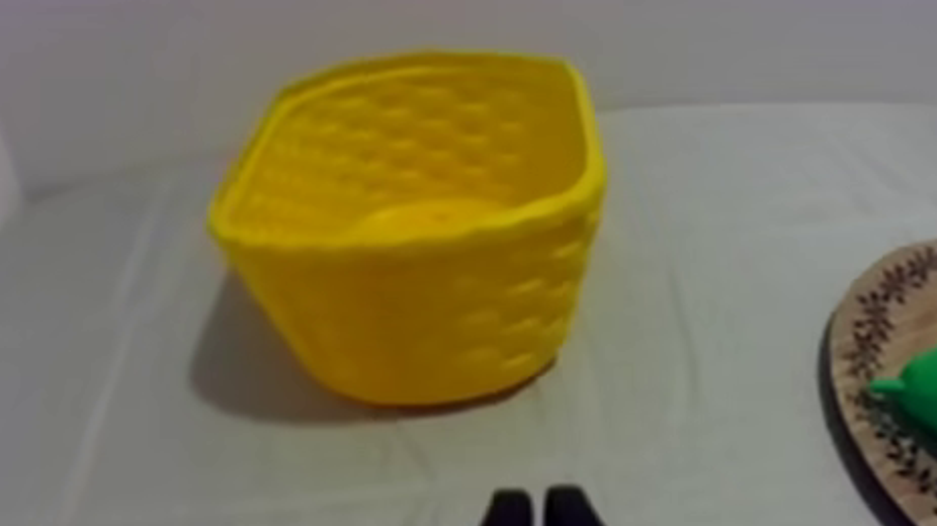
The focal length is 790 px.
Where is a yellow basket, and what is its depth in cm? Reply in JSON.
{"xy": [381, 282], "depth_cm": 33.6}
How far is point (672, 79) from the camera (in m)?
0.672
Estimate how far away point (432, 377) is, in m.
0.386
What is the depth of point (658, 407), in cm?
40.5
